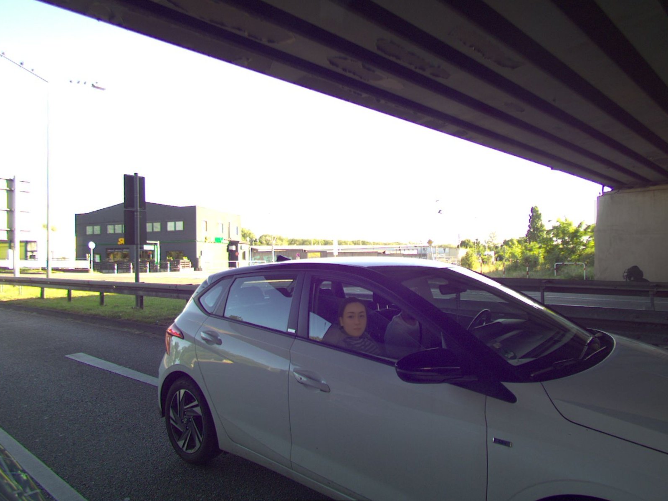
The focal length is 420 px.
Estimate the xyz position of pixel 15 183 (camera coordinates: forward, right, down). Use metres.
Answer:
(20.71, -16.04, -3.30)

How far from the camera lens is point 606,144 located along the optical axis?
45.4 ft

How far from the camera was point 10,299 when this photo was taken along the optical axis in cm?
1401

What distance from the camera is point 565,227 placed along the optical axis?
162 feet

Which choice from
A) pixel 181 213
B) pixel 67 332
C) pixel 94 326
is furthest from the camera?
pixel 181 213

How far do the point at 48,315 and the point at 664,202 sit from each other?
2528 centimetres

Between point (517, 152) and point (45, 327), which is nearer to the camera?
point (45, 327)

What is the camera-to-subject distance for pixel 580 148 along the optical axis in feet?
51.8

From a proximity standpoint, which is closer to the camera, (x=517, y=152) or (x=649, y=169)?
(x=517, y=152)

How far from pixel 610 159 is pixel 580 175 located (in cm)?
305

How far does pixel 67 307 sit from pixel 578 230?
51.5m

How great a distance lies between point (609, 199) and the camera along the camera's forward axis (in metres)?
21.5

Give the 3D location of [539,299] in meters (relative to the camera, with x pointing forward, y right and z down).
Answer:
(2.63, 1.28, 0.30)

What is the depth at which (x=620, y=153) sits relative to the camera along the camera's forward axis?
593 inches

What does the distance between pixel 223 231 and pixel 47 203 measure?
34182 mm

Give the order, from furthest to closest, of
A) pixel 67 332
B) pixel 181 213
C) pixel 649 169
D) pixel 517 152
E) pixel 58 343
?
pixel 181 213, pixel 649 169, pixel 517 152, pixel 67 332, pixel 58 343

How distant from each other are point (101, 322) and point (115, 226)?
47.2 metres

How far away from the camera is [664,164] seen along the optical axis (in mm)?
16945

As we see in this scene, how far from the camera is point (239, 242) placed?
178 ft

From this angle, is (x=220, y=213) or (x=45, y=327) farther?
(x=220, y=213)

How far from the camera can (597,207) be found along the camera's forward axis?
72.3 feet

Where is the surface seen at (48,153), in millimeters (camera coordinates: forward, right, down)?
(19042, -13208, -4376)

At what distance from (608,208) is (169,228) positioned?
141 ft
